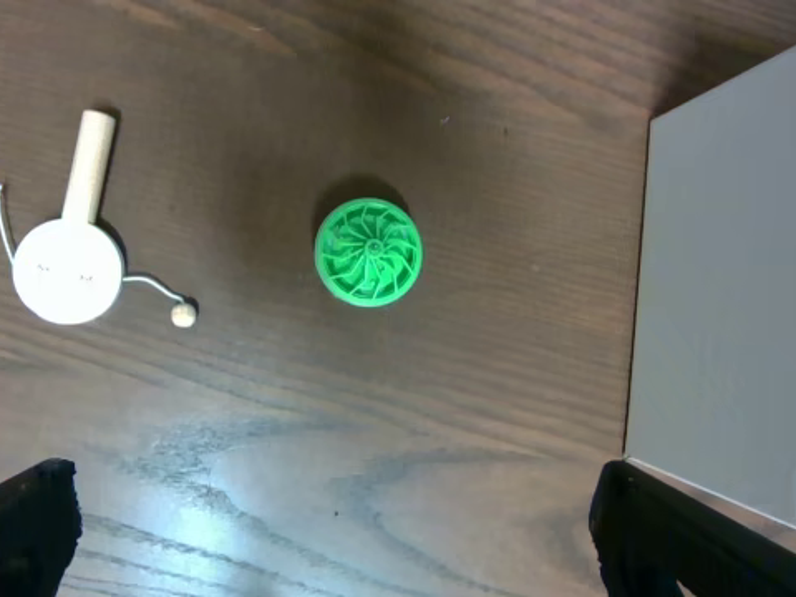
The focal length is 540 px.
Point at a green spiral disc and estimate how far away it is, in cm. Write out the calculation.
Position in the image: (368, 246)
Endpoints: (315, 252), (422, 252)
Span in pixels = 422 − 315 = 107 px
True span ≈ 5.1 cm
Distance from the camera = focal length × true span ÷ span in pixels = 540 × 5.1 ÷ 107 = 25.7 cm
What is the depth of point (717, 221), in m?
0.24
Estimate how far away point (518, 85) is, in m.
0.29
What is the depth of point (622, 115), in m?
0.29
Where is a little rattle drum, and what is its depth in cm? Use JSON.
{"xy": [67, 259], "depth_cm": 25.7}
